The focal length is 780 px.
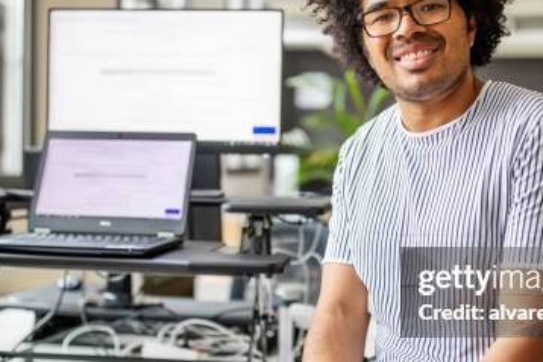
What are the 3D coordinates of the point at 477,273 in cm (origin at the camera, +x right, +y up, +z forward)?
(34, -15, 126)

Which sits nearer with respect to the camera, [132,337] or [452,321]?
[452,321]

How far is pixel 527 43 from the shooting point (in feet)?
29.0

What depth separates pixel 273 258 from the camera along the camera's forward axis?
1.82m

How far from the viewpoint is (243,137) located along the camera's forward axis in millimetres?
2227

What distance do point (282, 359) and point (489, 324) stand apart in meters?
0.99

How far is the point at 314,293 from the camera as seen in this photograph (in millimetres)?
2829

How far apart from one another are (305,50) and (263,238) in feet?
29.5

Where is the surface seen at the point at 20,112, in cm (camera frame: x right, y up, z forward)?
(-130, 35, 417)

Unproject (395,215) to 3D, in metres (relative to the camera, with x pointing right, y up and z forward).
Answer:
(0.22, -0.06, 1.38)

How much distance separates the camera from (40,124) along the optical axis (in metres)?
4.17

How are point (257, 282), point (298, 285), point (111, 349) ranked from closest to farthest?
point (257, 282)
point (111, 349)
point (298, 285)

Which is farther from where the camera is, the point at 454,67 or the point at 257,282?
the point at 257,282

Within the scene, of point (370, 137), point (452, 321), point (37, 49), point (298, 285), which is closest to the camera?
point (452, 321)

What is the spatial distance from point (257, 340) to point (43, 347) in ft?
2.39

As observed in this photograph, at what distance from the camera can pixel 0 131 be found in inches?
163

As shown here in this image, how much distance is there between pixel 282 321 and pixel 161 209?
0.47 m

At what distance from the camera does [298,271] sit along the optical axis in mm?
3212

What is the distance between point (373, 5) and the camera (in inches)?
54.6

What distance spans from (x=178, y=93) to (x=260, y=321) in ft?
2.28

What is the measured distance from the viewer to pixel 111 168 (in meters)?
2.04

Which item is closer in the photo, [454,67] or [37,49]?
[454,67]

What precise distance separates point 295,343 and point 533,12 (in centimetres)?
685
